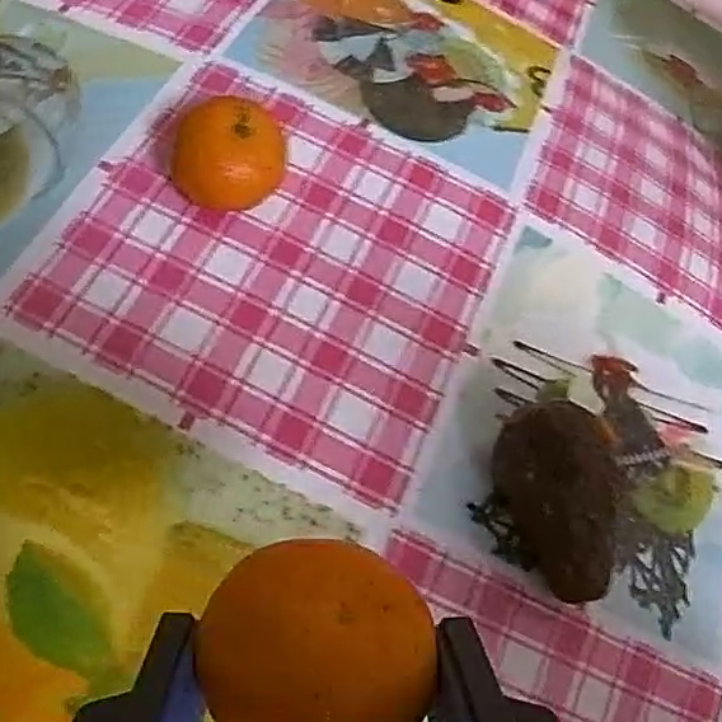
In a Ken Burns effect going from the dark avocado near 565,509 to the small tangerine near 228,153, does the view drift right or left?
Left.
If we cropped this photo down to only its right half, would the small tangerine near 228,153 still be in it?
No.
